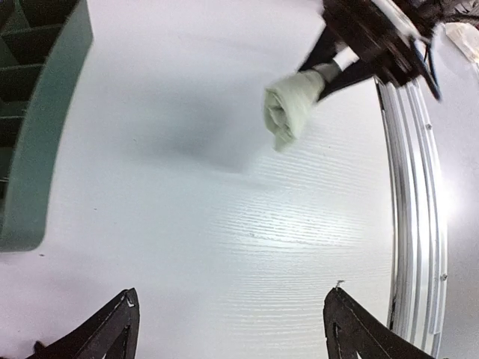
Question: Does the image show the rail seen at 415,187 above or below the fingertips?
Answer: Above.

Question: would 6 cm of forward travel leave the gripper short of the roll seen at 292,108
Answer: Yes.

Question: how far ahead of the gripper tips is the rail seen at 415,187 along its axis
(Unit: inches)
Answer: 7.9 in.

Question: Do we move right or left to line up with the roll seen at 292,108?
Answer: Right.

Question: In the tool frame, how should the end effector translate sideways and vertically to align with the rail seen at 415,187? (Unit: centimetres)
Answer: Right: 26.0 cm; down: 5.6 cm.

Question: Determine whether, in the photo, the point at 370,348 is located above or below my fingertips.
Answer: Below.

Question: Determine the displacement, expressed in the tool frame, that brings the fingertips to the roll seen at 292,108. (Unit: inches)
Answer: Right: 1.8 in; up: 2.1 in; forward: 5.0 in.

